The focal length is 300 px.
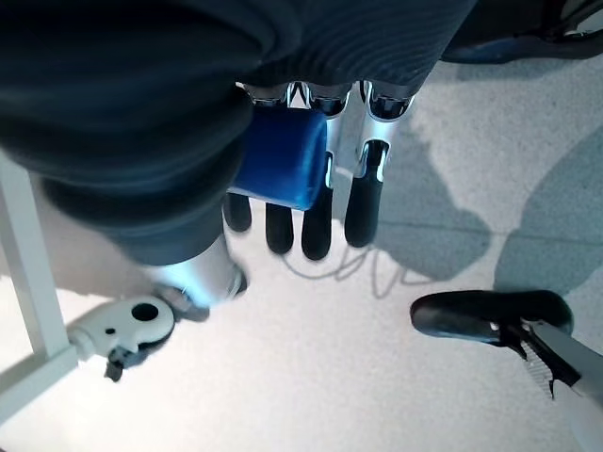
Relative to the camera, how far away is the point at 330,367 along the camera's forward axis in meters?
0.53

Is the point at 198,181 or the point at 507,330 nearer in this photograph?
the point at 198,181

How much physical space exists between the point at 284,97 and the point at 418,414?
598mm

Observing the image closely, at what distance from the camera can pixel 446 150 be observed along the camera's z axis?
15.38 inches

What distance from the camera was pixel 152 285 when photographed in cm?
54.1

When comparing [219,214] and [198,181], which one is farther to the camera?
[219,214]

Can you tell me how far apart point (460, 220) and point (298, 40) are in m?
0.43

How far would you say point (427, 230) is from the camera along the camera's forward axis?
437mm

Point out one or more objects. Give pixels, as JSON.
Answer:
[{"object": "blue handle", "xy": [283, 155]}]

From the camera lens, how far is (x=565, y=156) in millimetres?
367

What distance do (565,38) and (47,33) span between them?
0.46 metres

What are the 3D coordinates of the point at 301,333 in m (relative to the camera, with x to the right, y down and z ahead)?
(0.024, 0.163, 0.518)

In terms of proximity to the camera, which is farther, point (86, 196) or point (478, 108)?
point (478, 108)

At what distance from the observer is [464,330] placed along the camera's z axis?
1.433 feet

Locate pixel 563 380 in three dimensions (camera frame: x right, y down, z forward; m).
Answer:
(0.273, 0.139, 0.290)

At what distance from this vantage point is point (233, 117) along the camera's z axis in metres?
0.06

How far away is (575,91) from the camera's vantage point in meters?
0.34

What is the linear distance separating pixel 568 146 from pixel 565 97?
0.06m
